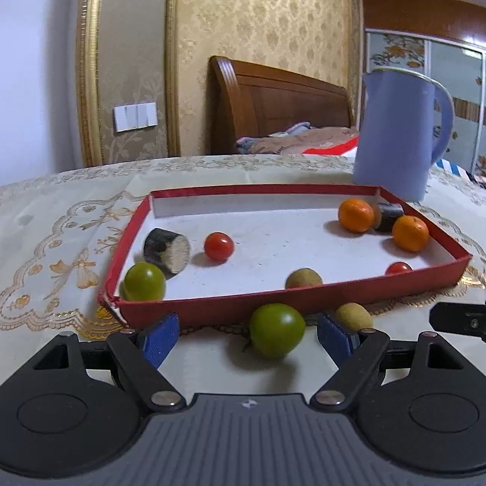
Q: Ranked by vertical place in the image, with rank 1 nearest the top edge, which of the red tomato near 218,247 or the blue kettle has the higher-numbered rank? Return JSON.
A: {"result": "the red tomato"}
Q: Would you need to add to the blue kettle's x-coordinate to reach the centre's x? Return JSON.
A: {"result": "no"}
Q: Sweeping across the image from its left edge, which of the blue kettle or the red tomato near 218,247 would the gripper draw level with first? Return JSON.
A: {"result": "the red tomato"}
